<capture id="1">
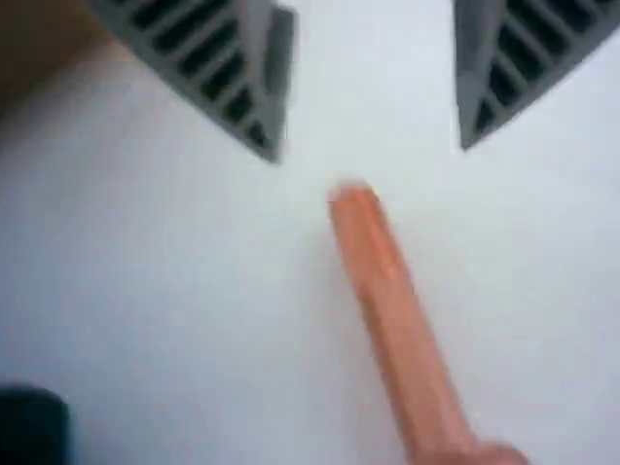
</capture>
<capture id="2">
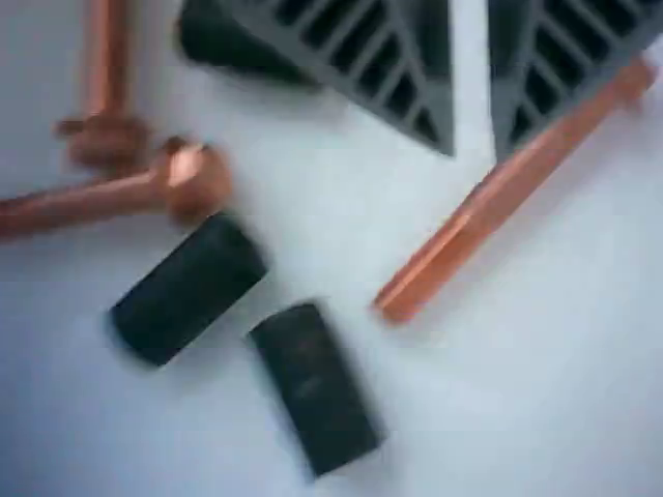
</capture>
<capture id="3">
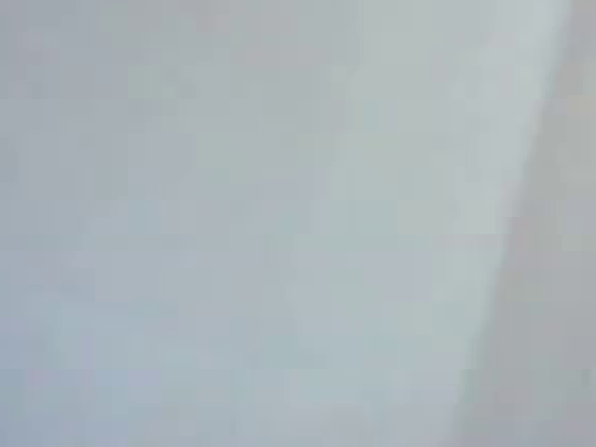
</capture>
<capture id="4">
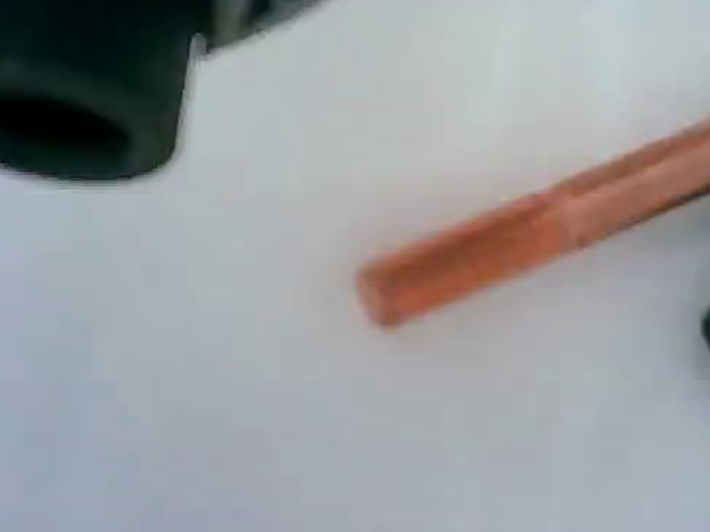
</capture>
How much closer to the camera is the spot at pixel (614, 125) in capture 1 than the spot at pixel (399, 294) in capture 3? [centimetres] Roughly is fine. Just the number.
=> 5
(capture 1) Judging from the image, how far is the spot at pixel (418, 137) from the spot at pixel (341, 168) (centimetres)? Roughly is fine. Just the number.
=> 3
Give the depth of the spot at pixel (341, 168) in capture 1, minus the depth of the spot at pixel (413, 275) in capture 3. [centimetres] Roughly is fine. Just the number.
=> -4
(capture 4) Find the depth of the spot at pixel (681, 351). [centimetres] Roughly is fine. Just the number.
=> 19
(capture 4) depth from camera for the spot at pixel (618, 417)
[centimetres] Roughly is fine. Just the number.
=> 19
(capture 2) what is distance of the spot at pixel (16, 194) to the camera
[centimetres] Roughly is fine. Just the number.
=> 18
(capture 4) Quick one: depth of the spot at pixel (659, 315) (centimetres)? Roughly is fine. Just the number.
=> 19
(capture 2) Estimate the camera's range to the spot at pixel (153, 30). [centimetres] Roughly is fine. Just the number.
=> 19
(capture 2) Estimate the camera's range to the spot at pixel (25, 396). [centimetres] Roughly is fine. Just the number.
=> 20
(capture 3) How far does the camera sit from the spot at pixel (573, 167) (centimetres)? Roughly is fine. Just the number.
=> 19
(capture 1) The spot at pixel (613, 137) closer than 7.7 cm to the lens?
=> No
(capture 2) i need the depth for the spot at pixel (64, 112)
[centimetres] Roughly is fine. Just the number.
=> 18
